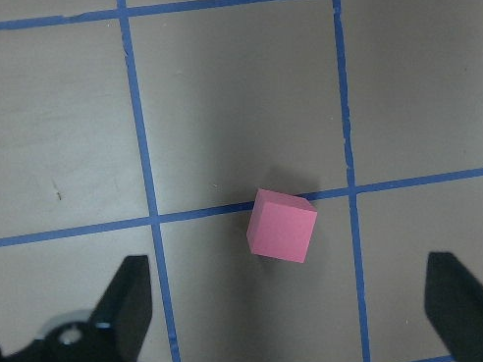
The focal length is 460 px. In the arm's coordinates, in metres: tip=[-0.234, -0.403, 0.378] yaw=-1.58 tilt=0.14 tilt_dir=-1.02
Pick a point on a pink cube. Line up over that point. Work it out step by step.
Pink cube: pixel (282, 222)
Where the gripper would land: (231, 143)
Error right in the picture ≈ 0.049 m
Error up in the picture ≈ -0.079 m
Picture right, in the arm's axes = (cos(yaw), sin(yaw)) = (cos(-1.58), sin(-1.58)) = (-0.009, -1.000)
Picture up, in the arm's axes = (-sin(yaw), cos(yaw)) = (1.000, -0.009)
Move = error right × picture right + error up × picture up = 0.049 × (-0.009, -1.000) + (-0.079) × (1.000, -0.009) = (-0.079, -0.048) m
New position = tip + move = (-0.234, -0.403) + (-0.079, -0.048) = (-0.313, -0.451) m
Length of the move = √((-0.079)² + (-0.048)²) = 0.092 m
Lined up already (within 0.02 m)? 0.092 ≥ 0.02, so no
